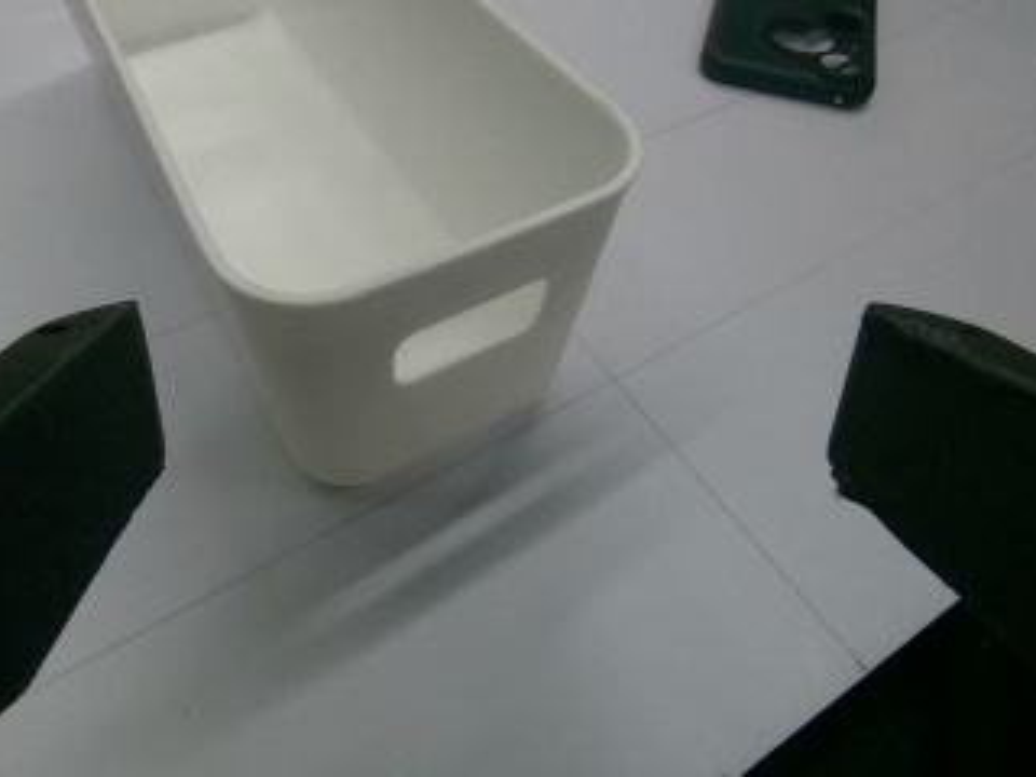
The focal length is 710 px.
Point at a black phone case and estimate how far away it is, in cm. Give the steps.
Position in the image: (791, 46)
Edges: (704, 55), (872, 55)
Size in the image = 872 - 704 = 168 px
Physical size ≈ 8.0 cm
Distance from the camera = focal length × physical size / size in the image = 710 × 8.0 / 168 = 33.8 cm
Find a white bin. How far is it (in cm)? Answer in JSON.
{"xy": [396, 160], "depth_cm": 28.2}
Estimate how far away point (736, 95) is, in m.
0.32
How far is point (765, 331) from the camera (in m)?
0.25
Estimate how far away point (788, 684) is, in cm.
18.3
